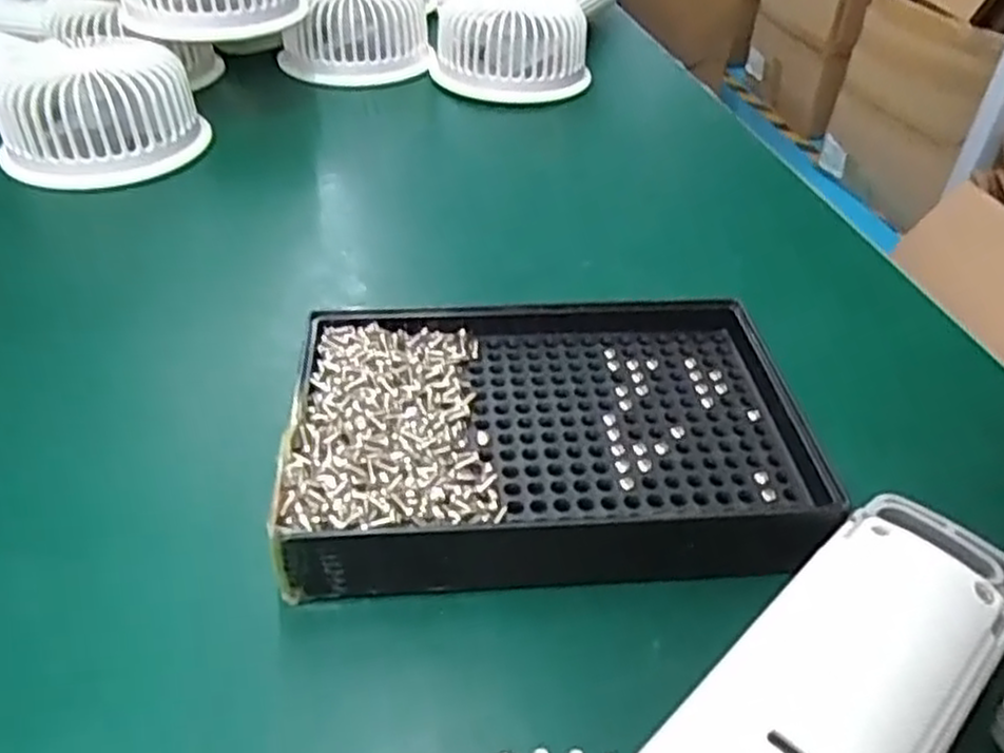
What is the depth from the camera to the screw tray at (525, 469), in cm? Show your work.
Edges: (269, 533), (844, 501)
Real span parallel to the image plane ≈ 15.9 cm
Apparent span = √((844 - 269)² + (533 - 501)²) = 576 px
Focal length ≈ 820 px
Distance = focal length · real span / apparent span = 820 · 15.9 / 576 = 22.6 cm
